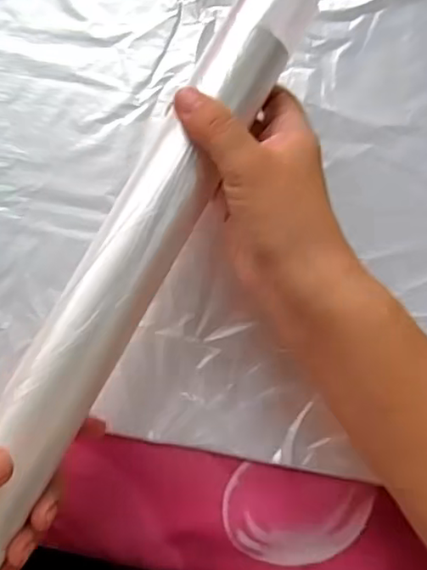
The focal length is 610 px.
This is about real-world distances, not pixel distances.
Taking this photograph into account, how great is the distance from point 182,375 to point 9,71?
21.1 cm

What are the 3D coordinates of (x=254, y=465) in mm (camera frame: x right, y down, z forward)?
(21, 99, 354)

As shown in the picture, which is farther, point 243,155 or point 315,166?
point 315,166

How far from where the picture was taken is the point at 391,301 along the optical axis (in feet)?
0.903

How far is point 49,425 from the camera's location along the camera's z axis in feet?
0.928

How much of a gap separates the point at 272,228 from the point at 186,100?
0.236ft

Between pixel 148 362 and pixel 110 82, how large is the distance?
0.169 meters

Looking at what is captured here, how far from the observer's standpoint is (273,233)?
271 mm

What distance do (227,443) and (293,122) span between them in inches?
7.07

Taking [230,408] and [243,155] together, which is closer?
[243,155]

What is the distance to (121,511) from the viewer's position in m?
0.348

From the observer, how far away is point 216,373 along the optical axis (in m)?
0.354

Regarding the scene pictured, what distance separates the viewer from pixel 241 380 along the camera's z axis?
35.6cm

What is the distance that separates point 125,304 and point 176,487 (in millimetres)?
122

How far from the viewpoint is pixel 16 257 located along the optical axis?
1.152 ft

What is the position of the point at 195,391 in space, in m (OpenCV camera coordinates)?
(-0.011, 0.059, 0.353)

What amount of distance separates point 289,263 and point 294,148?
2.30 inches

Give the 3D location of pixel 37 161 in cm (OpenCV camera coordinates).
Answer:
(-10.6, -7.4, 35.2)

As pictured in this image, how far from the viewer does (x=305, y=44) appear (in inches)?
14.33

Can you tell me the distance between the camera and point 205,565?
35.8cm

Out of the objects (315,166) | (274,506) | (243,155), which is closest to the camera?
(243,155)

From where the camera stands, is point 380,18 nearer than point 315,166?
No

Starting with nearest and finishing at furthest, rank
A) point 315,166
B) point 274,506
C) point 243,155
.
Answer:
1. point 243,155
2. point 315,166
3. point 274,506
